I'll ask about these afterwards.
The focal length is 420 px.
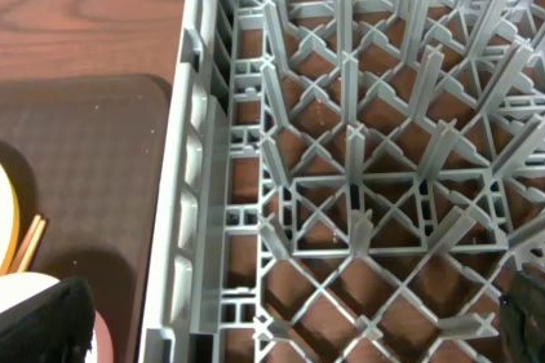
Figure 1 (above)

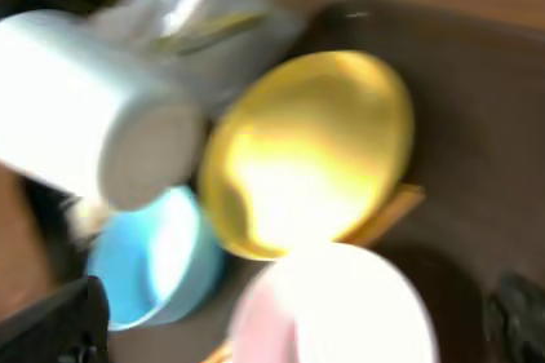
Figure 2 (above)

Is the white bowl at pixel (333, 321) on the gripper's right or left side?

right

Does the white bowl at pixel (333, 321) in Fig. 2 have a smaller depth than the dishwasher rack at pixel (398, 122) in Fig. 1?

yes

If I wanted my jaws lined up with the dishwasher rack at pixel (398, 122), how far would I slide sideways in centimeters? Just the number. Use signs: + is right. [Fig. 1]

8.5

